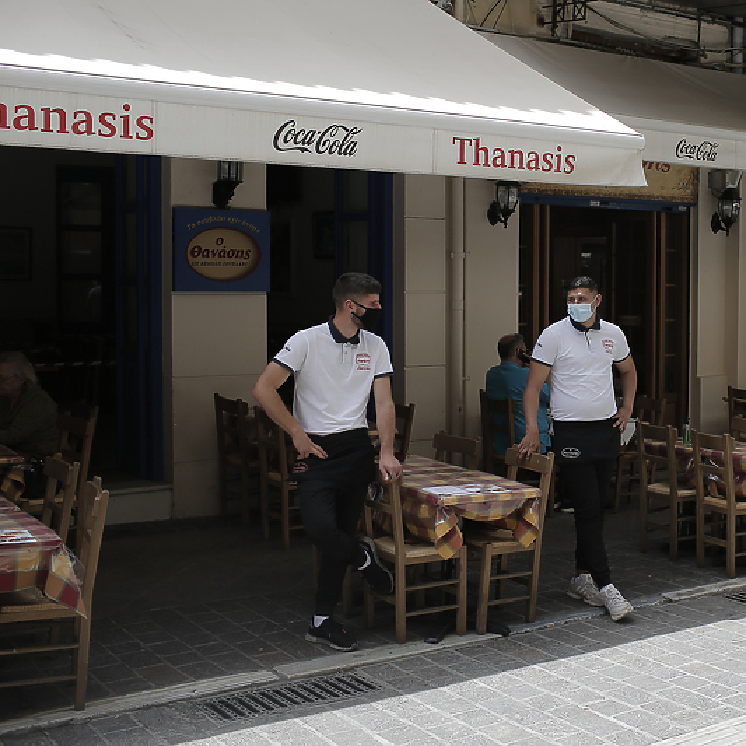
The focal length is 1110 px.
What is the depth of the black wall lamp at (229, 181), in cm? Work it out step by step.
Opposite edges: (233, 161), (220, 208)
Actual size ≈ 37.1 cm
Size in pixels = sqrt((233 - 220)^2 + (208 - 161)^2) = 49 px
Depth = focal length * actual size / size in pixels = 1110 * 37.1 / 49 = 840.4 cm
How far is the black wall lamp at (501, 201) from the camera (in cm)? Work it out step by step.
Opposite edges: (510, 180), (495, 225)
Actual size ≈ 39.8 cm
Size in pixels = sqrt((510 - 495)^2 + (225 - 180)^2) = 47 px
Depth = focal length * actual size / size in pixels = 1110 * 39.8 / 47 = 940.0 cm
